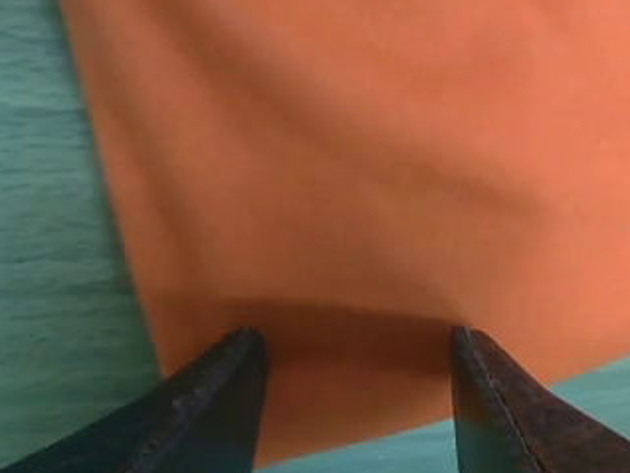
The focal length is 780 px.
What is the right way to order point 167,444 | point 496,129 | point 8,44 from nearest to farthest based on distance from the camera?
point 167,444, point 8,44, point 496,129

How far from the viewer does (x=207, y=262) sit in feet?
0.467

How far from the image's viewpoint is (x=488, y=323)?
0.541 ft

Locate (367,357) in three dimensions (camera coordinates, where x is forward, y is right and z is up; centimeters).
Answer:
(16.0, 1.1, -2.5)

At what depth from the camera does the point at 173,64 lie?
0.130 m

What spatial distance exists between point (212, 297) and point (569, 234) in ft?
0.249

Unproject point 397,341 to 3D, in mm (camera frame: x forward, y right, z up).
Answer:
(160, 17, -22)

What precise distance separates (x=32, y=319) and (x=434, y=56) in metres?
0.086

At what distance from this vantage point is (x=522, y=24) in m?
0.146

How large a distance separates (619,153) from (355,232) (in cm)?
6.2

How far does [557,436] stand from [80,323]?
9.0 cm

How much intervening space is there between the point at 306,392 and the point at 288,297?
22 millimetres

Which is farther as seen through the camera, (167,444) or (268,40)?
(268,40)

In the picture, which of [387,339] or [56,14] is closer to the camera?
[56,14]

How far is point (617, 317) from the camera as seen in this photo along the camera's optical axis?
175 mm

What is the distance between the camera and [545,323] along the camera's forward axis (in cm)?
16.9

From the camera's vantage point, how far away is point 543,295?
0.543ft

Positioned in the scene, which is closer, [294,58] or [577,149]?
[294,58]

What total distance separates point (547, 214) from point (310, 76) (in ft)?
0.194

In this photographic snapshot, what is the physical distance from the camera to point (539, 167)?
0.155 meters

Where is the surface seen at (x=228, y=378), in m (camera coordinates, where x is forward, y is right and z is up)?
(0.124, -0.013, -0.023)

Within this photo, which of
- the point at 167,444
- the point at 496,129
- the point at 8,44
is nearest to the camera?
the point at 167,444

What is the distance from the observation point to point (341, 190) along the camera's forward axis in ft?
0.474
